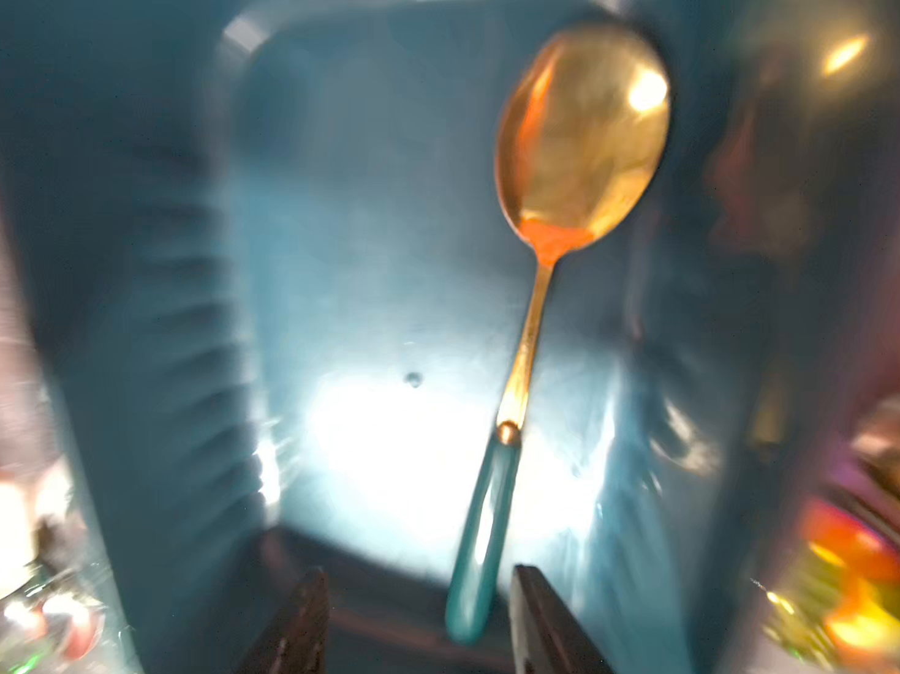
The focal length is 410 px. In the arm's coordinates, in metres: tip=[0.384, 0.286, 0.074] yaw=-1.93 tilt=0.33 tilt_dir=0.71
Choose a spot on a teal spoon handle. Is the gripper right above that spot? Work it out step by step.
Teal spoon handle: at (485, 529)
Where the gripper would land: (470, 456)
Offset right in the picture ≈ 0.007 m
Offset up in the picture ≈ -0.025 m
Picture right, in the arm's axes = (cos(yaw), sin(yaw)) = (cos(-1.93), sin(-1.93)) = (-0.352, -0.936)
Picture up, in the arm's axes = (-sin(yaw), cos(yaw)) = (0.936, -0.352)
Move = offset right * picture right + offset up * picture up = 0.007 * (-0.352, -0.936) + (-0.025) * (0.936, -0.352) = (-0.026, 0.002) m
New position = tip + move = (0.384, 0.286) + (-0.026, 0.002) = (0.358, 0.288) m
Length of the move = sqrt((-0.026)^2 + 0.002^2) = 0.026 m
Lined up (within 0.02 m)? 0.026 >= 0.02, so no
